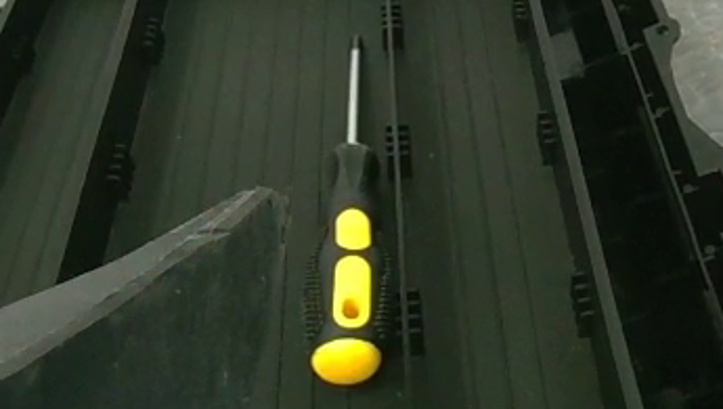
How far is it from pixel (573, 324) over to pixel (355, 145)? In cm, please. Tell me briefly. Around 9.2cm.
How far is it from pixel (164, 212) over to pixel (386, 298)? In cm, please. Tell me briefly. Around 9.0cm.
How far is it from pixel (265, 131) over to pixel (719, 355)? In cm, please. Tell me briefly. Around 17.6cm.
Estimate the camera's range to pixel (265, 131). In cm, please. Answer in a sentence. I'd say 33.5cm.
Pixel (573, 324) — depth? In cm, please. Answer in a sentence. I'd say 26.8cm.
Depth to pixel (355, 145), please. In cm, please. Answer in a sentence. I'd say 30.4cm.
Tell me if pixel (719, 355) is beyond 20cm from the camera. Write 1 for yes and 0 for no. 1
